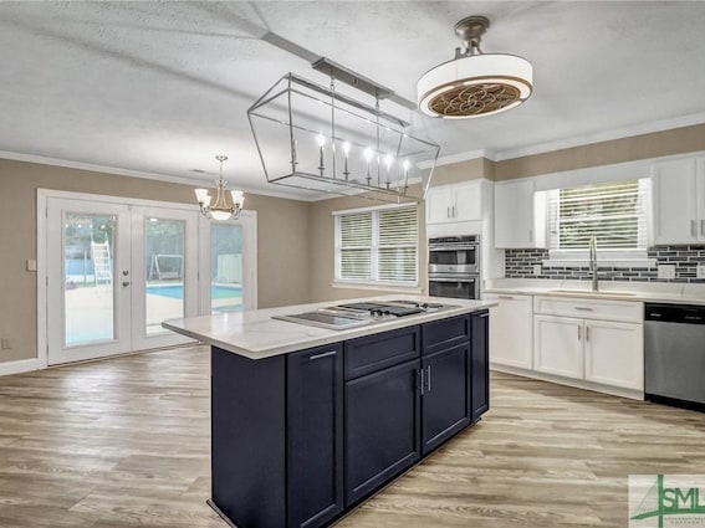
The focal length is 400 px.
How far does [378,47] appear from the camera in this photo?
7.51 ft

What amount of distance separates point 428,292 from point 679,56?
3.22m

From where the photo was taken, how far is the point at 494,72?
175cm

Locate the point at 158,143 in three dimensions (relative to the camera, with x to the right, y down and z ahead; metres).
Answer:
(-1.97, -1.23, 4.07)

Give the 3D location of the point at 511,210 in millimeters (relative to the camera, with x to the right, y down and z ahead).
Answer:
(1790, -600, 4435)

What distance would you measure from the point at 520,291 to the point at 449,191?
142 centimetres

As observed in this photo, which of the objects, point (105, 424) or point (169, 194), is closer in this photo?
point (105, 424)

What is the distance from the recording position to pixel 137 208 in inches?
207

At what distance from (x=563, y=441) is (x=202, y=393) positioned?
9.91 ft

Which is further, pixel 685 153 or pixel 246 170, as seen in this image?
pixel 246 170

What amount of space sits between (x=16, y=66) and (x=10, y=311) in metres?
3.02

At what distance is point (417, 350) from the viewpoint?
7.63ft

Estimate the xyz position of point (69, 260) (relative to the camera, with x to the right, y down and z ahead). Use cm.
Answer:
(-337, -4, 478)

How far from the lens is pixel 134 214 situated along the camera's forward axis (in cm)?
523

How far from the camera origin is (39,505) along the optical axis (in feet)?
6.75

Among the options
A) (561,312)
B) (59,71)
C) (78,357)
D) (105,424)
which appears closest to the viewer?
(59,71)

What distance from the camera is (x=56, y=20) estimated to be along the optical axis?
203 centimetres

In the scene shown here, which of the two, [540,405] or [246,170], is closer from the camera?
[540,405]

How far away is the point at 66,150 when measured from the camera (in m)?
4.32

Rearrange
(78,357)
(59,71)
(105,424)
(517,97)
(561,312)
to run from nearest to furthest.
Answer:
1. (517,97)
2. (59,71)
3. (105,424)
4. (561,312)
5. (78,357)

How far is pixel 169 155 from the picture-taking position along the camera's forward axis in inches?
178

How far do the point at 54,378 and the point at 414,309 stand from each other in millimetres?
4003

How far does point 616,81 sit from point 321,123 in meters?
2.26
